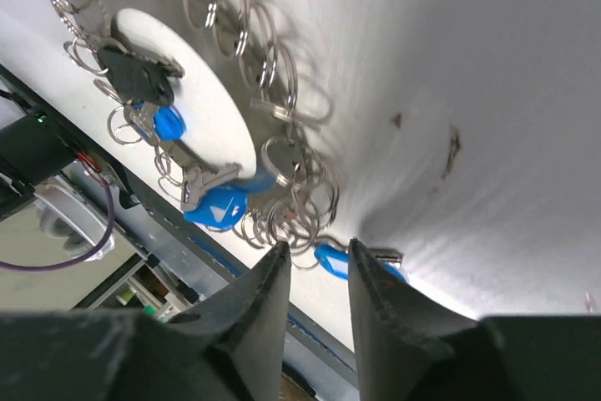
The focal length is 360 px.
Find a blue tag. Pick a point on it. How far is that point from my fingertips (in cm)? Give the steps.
Where the fingertips would meet: pixel (318, 246), depth ≈ 14.9 cm
Blue tag: pixel (221, 209), depth ≈ 18.1 cm
Ahead = object depth − fingertip depth = 18.1 − 14.9 = 3.2 cm
Right of the fingertips ≈ -4.9 cm
Down from the fingertips ≈ -1.5 cm
Straight-line distance = √(ahead² + right² + down²) = √(3.2² + (-4.9)² + (-1.5)²) = 6.0 cm
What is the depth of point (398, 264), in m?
0.142
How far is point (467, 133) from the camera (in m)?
0.083
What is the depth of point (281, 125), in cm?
12.6
